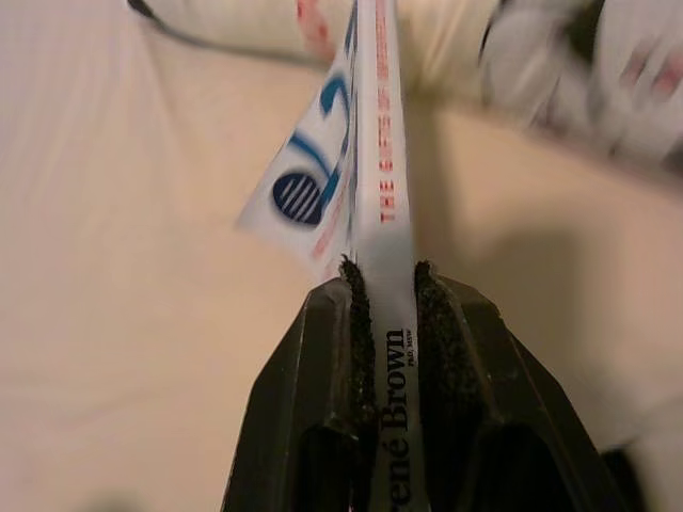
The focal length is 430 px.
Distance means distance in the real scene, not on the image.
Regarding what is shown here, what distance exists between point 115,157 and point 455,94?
27.4 centimetres

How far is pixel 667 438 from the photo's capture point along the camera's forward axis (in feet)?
0.562

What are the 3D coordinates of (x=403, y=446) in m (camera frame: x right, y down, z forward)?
(0.011, 0.035, 0.076)

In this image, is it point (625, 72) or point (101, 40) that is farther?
point (101, 40)

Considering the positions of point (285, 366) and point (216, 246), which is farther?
point (216, 246)

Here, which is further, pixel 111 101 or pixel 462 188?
pixel 111 101

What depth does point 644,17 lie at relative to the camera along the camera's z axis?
132mm

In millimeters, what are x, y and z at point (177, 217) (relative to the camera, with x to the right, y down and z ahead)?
(-114, -24, 300)

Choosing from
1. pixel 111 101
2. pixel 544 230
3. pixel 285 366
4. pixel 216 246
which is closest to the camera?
pixel 285 366

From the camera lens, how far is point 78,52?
39.2 centimetres

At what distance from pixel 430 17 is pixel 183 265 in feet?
0.697

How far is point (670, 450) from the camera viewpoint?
0.170 meters

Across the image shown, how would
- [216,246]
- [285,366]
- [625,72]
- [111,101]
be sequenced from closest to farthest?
[285,366] < [625,72] < [216,246] < [111,101]

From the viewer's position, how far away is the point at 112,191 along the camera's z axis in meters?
0.337

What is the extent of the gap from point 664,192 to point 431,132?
0.343 ft

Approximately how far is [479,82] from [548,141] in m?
0.045

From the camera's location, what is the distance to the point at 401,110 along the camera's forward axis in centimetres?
12.7

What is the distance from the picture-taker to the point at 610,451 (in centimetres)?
17.7

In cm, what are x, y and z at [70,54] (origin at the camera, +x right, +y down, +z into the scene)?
(-25.1, -18.2, 39.7)

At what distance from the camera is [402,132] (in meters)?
0.120

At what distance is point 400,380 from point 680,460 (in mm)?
160

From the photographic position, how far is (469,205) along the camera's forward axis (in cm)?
20.9

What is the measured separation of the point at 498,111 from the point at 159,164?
240mm
